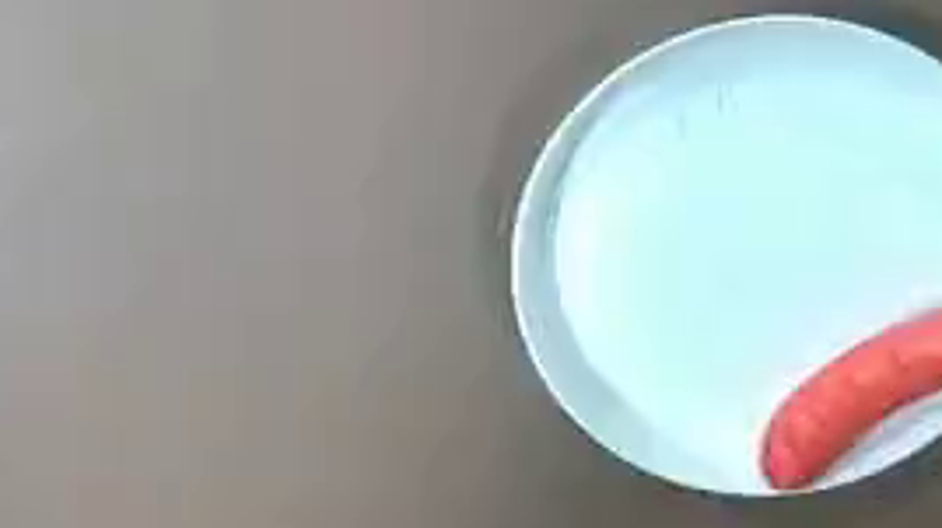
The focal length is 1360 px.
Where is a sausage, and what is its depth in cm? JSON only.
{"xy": [936, 347], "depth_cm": 48.2}
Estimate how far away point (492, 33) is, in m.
0.505
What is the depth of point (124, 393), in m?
0.575
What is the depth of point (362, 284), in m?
0.543
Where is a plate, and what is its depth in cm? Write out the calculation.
Location: (779, 183)
Endpoints: (631, 59), (842, 347)
Apparent size = √((842 − 631)² + (347 − 59)²) = 357 px
Physical size ≈ 13.7 cm
Depth = focal length × physical size / apparent size = 1360 × 13.7 / 357 = 52.2 cm
